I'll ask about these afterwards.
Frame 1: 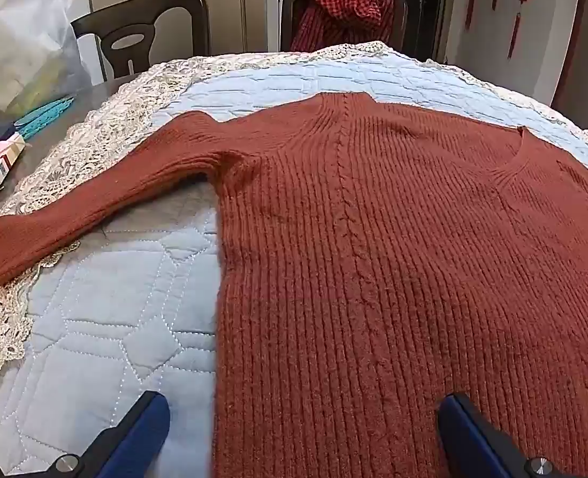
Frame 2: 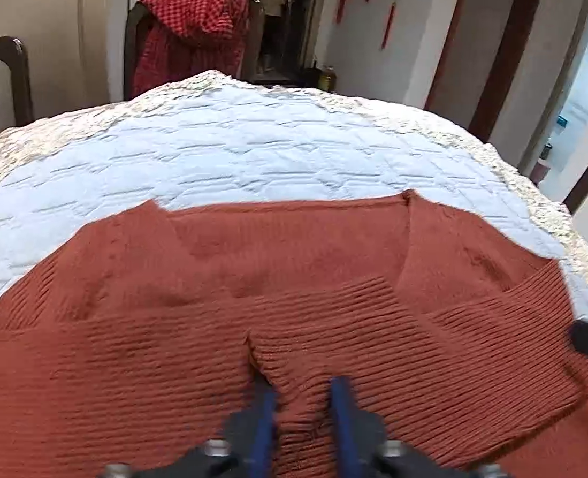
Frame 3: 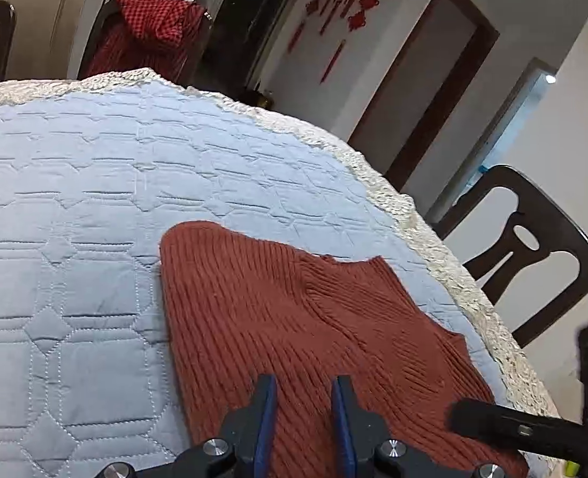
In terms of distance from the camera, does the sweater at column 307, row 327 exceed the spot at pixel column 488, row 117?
No
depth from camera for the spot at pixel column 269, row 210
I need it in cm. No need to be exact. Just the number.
30
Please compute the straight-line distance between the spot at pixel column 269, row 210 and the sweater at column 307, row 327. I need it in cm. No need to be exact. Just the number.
17
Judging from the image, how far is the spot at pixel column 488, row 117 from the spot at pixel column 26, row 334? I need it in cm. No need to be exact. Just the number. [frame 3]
316
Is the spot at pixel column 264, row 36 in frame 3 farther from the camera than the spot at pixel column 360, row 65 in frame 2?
Yes
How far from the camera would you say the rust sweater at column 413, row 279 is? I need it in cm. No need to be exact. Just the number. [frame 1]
13
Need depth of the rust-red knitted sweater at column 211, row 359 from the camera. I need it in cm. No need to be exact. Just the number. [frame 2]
13
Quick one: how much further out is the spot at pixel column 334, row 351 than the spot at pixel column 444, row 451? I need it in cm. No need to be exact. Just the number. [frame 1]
3
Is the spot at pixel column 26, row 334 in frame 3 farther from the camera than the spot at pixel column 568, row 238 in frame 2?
No
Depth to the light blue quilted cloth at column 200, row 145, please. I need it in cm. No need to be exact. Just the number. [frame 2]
28
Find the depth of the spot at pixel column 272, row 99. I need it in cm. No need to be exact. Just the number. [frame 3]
319
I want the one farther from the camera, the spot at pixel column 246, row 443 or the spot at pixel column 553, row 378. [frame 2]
spot at pixel column 553, row 378
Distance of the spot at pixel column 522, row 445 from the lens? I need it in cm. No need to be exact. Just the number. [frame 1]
8
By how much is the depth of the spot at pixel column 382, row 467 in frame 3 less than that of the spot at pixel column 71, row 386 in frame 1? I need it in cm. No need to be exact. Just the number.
4
